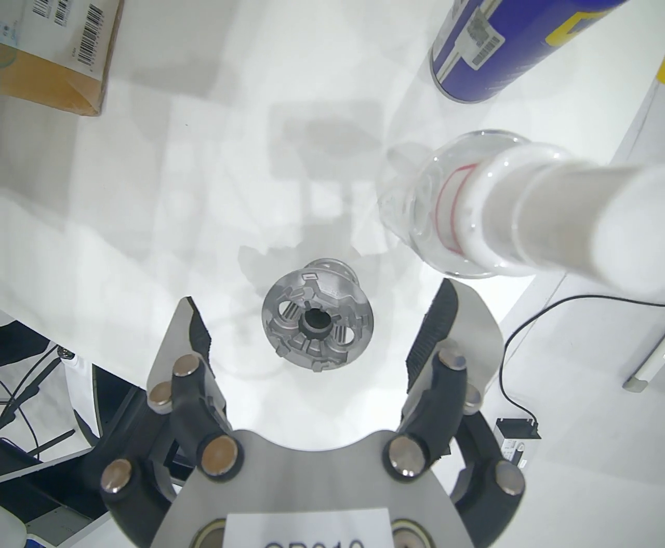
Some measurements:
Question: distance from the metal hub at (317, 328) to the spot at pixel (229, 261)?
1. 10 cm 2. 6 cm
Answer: 1

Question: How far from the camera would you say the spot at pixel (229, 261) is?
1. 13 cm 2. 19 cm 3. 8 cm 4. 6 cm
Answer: 2

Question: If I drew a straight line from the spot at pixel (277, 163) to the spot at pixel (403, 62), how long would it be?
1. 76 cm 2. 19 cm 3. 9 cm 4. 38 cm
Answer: 3

